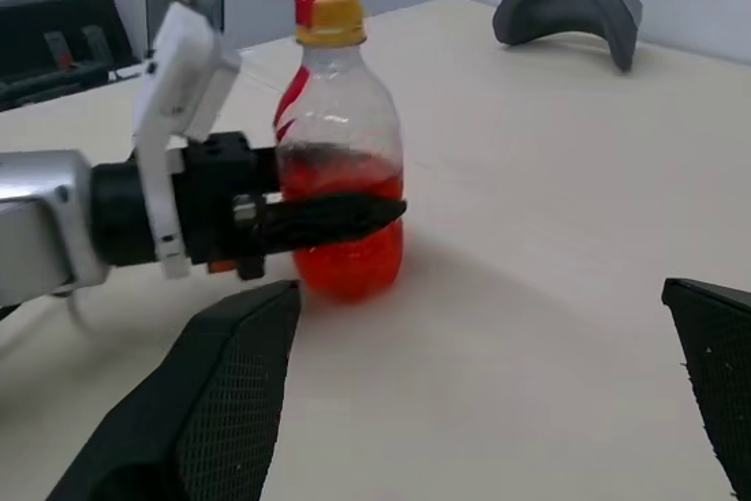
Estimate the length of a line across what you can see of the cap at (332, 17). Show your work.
Real span ≈ 2.9 cm
Edges: (297, 19), (362, 16)
Span in the image = √((362 − 297)² + (19 − 16)²) = 65 px
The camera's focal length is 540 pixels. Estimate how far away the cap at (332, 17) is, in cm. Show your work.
Depth = focal length × real span ÷ span in the image = 540 × 2.9 ÷ 65 = 24.1 cm
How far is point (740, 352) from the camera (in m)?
0.079
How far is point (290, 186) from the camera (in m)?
0.258
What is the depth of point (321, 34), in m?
0.236
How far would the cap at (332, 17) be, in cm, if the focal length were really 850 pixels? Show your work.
Depth = focal length × real span ÷ span in the image = 850 × 2.9 ÷ 65 = 37.9 cm
